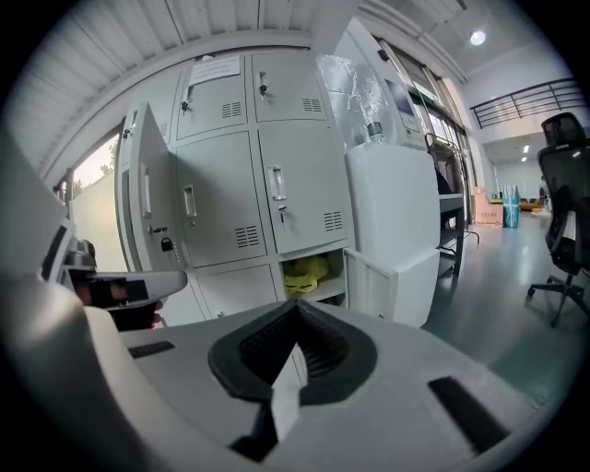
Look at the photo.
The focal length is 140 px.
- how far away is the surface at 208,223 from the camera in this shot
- The camera is 40.0 centimetres from the surface at 208,223.
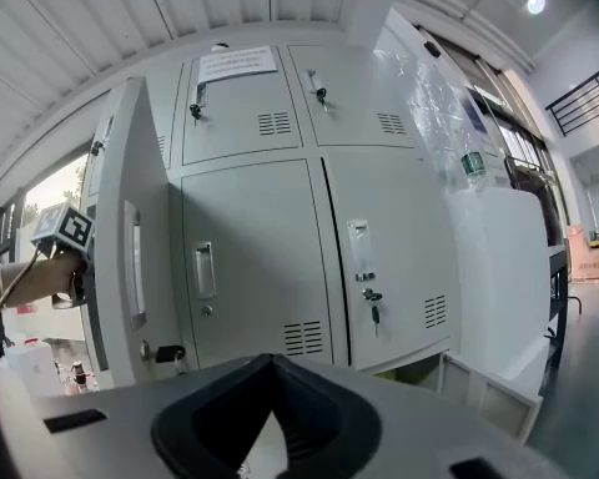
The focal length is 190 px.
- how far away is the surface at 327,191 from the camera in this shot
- The camera is 37.5 centimetres from the surface at 327,191.
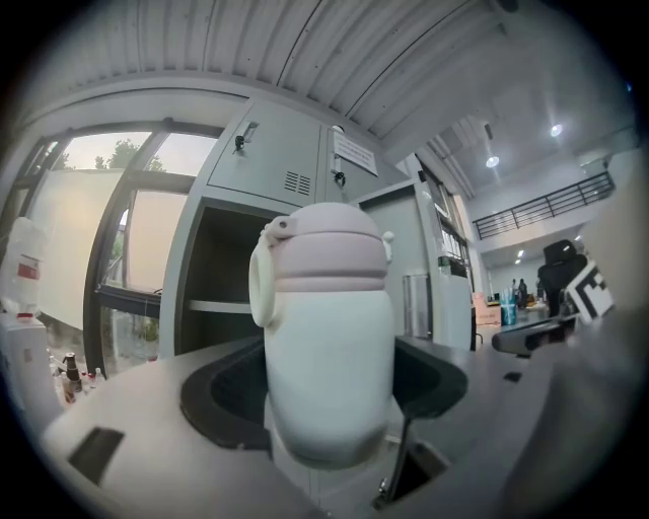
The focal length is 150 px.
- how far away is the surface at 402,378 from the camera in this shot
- The camera is 6.3 centimetres from the surface at 402,378.
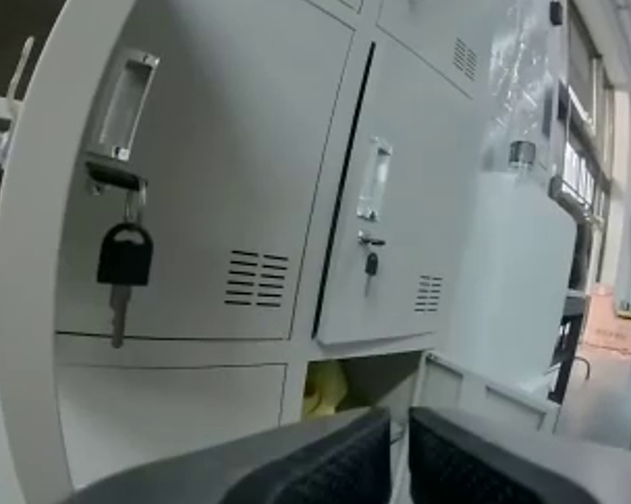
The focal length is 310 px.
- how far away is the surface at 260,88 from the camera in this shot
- The camera is 33.6 centimetres from the surface at 260,88.
